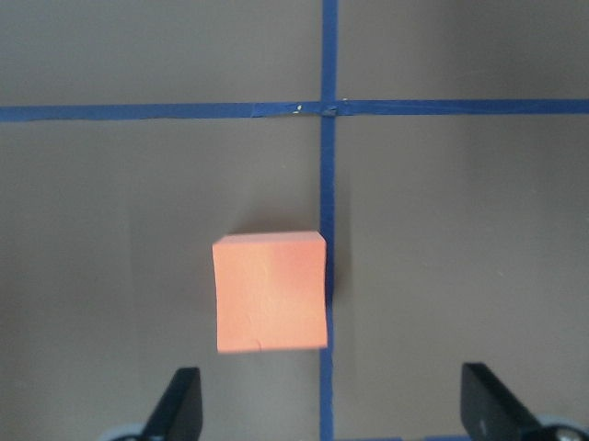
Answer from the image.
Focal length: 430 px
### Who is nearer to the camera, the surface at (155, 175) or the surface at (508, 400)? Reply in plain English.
Comparing how far the surface at (155, 175) and the surface at (508, 400) are from the camera, the nearer is the surface at (508, 400).

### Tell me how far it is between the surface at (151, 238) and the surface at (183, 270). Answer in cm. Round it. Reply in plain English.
The direct distance between the surface at (151, 238) and the surface at (183, 270) works out to 3 centimetres.

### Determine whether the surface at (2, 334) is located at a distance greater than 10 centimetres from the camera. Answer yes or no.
Yes.

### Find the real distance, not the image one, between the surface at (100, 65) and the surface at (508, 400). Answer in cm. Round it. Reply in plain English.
The distance separating the surface at (100, 65) and the surface at (508, 400) is roughly 28 centimetres.

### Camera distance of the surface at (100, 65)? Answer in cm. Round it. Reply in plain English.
The distance from the camera to the surface at (100, 65) is 27 centimetres.

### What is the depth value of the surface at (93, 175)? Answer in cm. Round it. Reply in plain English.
From where the picture was taken, the surface at (93, 175) is about 28 centimetres away.

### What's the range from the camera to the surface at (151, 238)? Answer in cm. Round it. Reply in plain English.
Measured from the camera, the surface at (151, 238) is 28 centimetres away.

